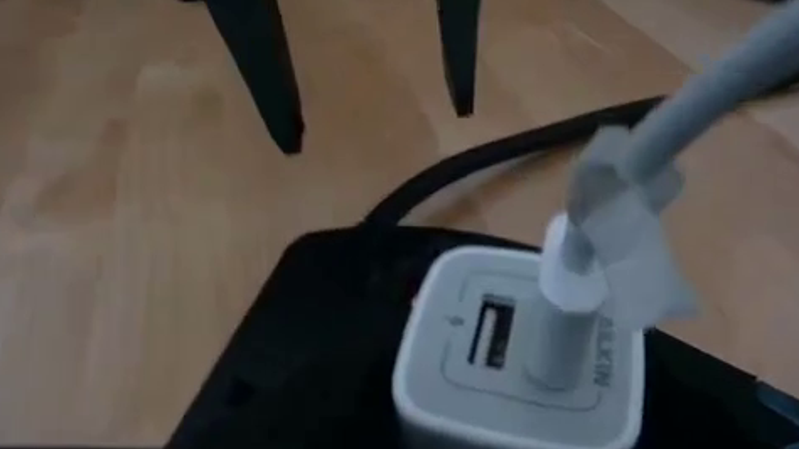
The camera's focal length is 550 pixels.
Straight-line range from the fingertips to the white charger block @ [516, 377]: 0.036m.
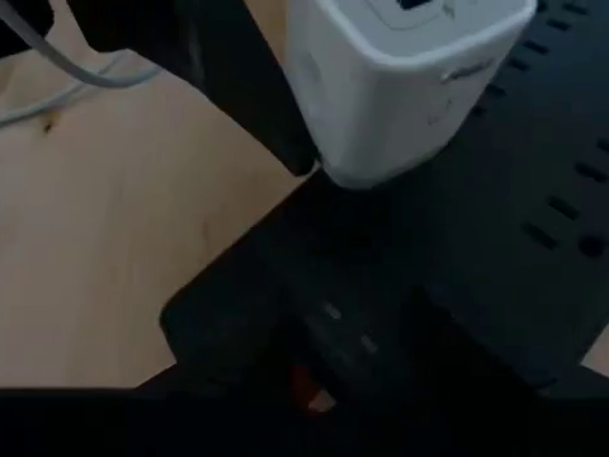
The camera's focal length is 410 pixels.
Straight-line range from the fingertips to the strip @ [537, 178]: 0.068m.
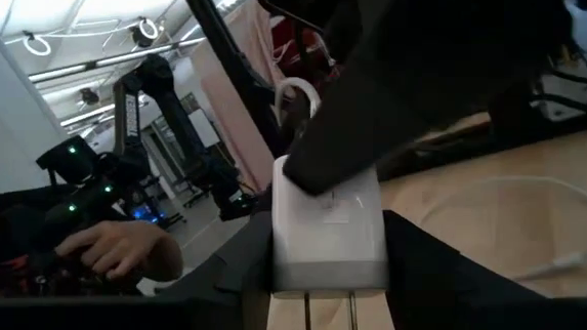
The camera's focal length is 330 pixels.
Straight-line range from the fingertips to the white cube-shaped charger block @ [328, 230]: 0.021m.
